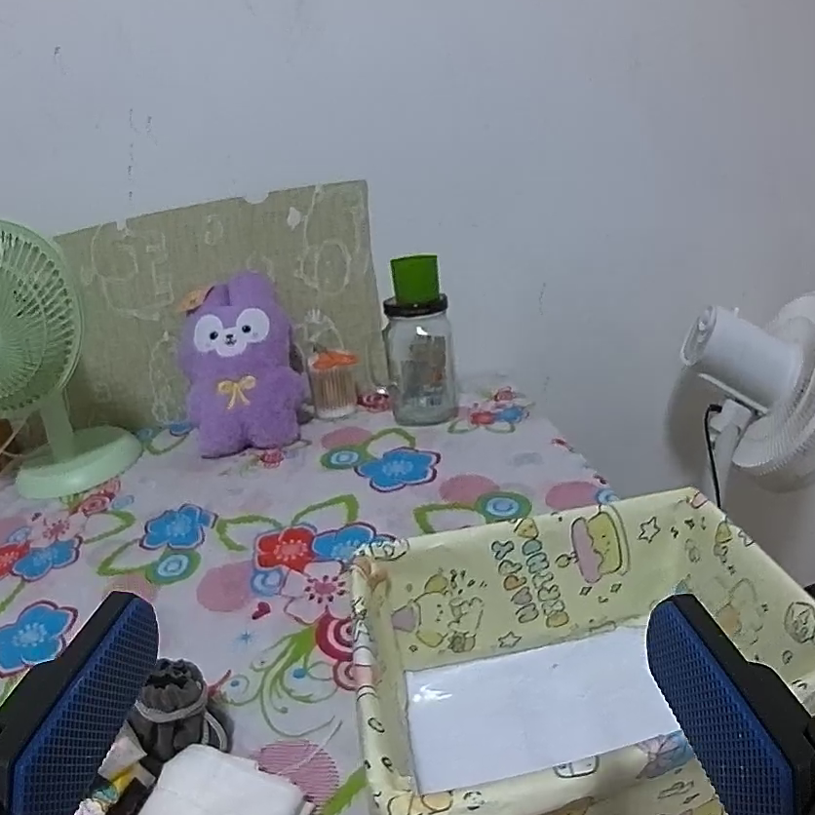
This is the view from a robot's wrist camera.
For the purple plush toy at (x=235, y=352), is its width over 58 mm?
Yes
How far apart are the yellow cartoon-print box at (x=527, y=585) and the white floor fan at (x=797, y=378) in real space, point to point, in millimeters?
Roughly 595 mm
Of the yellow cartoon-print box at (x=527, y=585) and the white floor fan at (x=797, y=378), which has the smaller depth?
The yellow cartoon-print box
